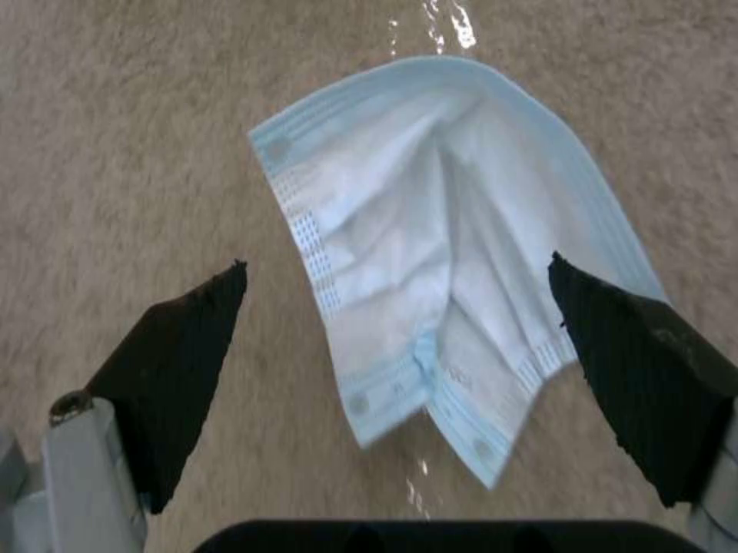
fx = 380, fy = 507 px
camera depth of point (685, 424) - 7.4 centimetres
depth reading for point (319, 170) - 12.7 centimetres
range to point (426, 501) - 14.7 centimetres
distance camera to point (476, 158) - 14.2 centimetres
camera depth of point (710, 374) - 7.2 centimetres
